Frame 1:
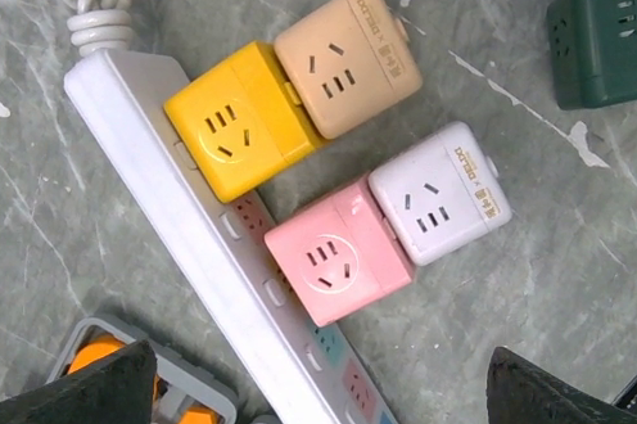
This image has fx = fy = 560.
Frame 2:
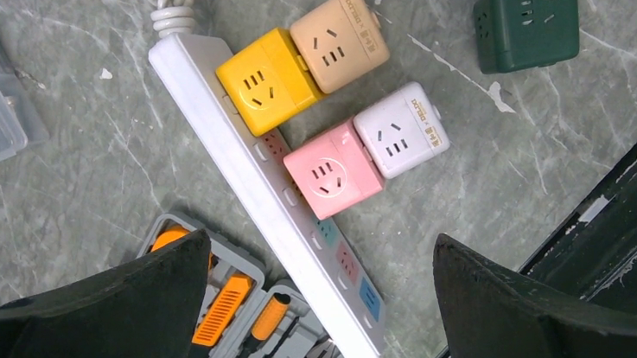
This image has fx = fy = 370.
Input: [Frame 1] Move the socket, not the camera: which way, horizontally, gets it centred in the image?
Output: right
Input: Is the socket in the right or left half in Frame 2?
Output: left
